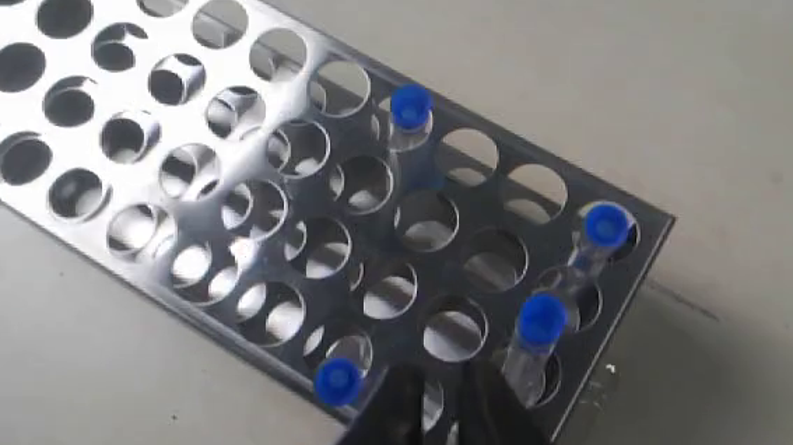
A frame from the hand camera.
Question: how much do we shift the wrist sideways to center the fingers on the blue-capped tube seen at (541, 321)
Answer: From here, 2.5 centimeters right.

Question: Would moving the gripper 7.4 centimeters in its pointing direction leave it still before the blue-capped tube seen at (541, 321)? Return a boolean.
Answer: False

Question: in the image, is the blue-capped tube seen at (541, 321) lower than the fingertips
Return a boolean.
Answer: False.

